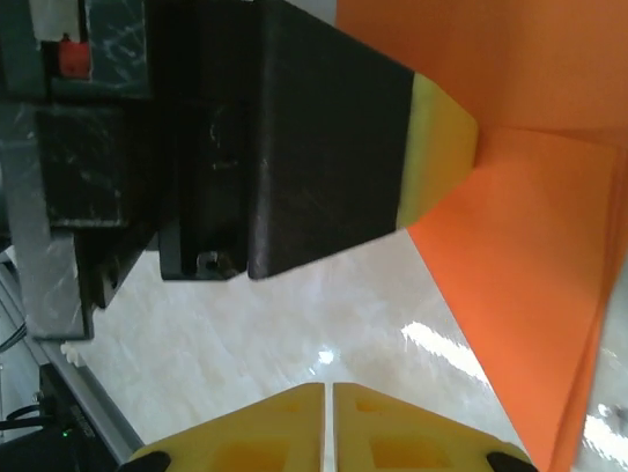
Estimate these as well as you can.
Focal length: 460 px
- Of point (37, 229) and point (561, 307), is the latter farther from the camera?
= Yes
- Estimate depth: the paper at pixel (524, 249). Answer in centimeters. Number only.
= 12.3
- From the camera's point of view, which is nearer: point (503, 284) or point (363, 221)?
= point (363, 221)
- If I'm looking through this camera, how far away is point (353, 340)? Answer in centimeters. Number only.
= 17.1
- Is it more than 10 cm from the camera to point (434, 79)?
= Yes
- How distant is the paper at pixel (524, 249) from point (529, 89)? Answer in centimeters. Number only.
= 4.3
